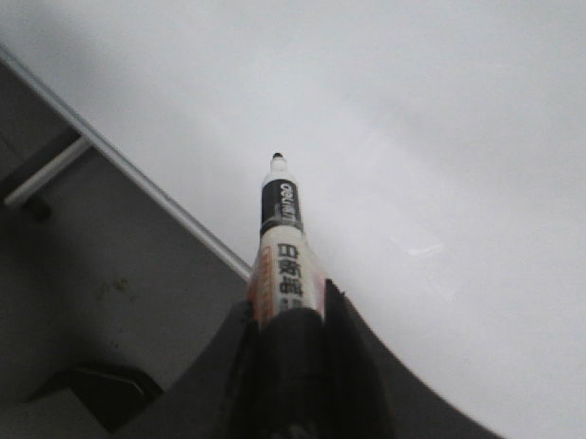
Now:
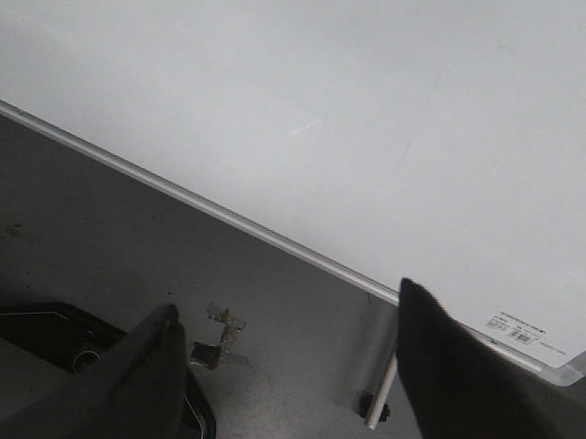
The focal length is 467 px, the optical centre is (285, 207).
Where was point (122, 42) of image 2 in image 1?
[285, 161]
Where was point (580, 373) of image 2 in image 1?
out of view
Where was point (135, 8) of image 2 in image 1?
[309, 133]
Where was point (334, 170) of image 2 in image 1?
[494, 350]
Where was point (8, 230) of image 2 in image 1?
[115, 285]
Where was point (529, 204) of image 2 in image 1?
out of view
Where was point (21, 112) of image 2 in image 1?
[167, 201]
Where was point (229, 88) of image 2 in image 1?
[387, 230]
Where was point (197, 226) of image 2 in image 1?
hidden
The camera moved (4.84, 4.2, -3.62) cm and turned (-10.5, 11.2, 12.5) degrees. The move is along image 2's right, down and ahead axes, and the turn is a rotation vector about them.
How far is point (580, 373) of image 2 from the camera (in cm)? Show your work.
Same point in image 1: out of view, so can't triangulate
Depth ≈ 45.4 cm
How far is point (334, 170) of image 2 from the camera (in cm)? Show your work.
Same point in image 1: (494, 350)
Lens distortion: small
Without the rotation = (494, 350) rotated by (10.5, -11.2, -12.5) degrees = (402, 220)
Shift in x = 402 - 334 = 68 px
Pixels from centre = 402 - 285 = 117 px
Depth = (focal length * move right - pixels from centre * move ahead) / shift = (467 * 4.84 - 117 * (-3.62)) / 68 = (2260.28 - (-423.54)) / 68 = 2683.82 / 68 = 39.5 cm
